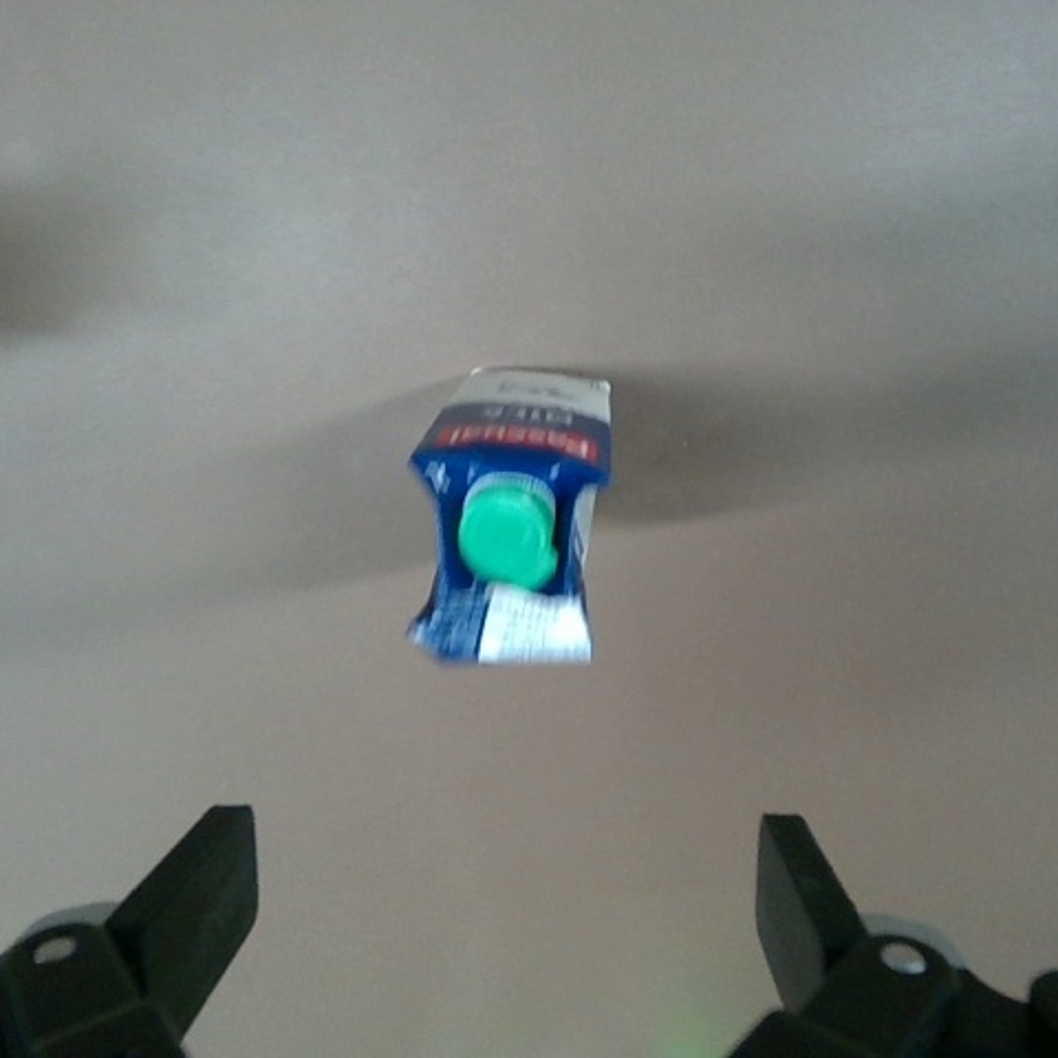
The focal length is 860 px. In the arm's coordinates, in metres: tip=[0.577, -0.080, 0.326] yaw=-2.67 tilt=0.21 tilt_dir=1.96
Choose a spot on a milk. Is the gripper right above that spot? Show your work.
Milk: pixel (505, 545)
Spot straight below the gripper: (537, 612)
Gap right in the picture ≈ -0.010 m
Gap up in the picture ≈ 0.025 m
Picture right, in the arm's axes = (cos(yaw), sin(yaw)) = (cos(-2.67), sin(-2.67)) = (-0.891, -0.454)
Picture up, in the arm's axes = (-sin(yaw), cos(yaw)) = (0.454, -0.891)
Move = gap right × picture right + gap up × picture up = -0.010 × (-0.891, -0.454) + 0.025 × (0.454, -0.891) = (0.020, -0.018) m
Goal = tip + move = (0.577, -0.080) + (0.020, -0.018) = (0.597, -0.098) m
Distance to move = √(0.020² + (-0.018)²) = 0.027 m
Lined up (within 0.02 m)? 0.027 ≥ 0.02, so no
